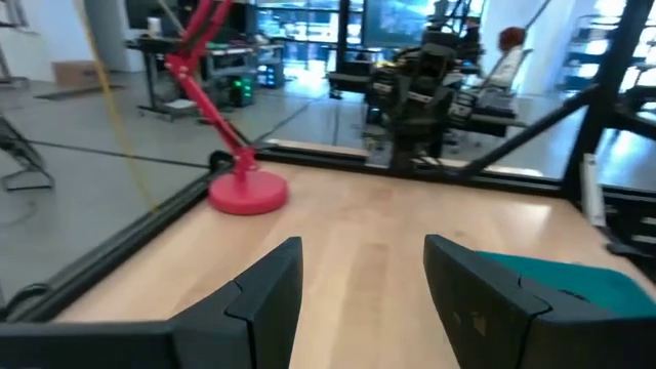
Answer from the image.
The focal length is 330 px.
### If I'm looking through this camera, how far away is the surface at (409, 180)?
75.6 centimetres

### I need the actual distance from the surface at (407, 297) to the surface at (211, 67), not the on-screen one.
476.3 centimetres

### Find the real distance, not the image one, between the surface at (195, 60) and the surface at (457, 113).
46.9 centimetres

### How far apart, point to point, are the surface at (409, 180) and the surface at (321, 19)?
486.9 centimetres

